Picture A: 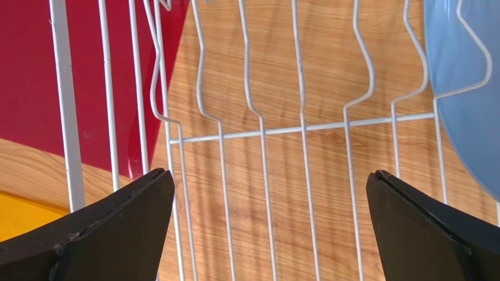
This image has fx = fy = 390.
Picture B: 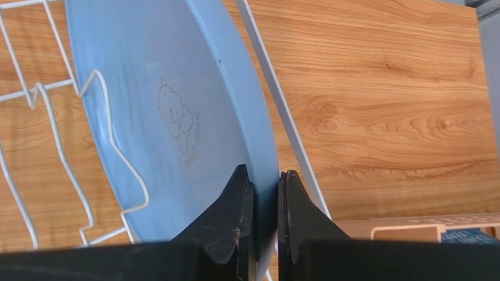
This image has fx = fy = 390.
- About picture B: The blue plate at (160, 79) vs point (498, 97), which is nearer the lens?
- Should be the blue plate at (160, 79).
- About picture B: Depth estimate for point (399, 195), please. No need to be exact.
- 0.38 meters from the camera.
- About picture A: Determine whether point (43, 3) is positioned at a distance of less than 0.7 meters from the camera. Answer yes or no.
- yes
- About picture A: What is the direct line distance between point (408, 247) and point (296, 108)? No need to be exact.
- Best guess: 0.20 meters.
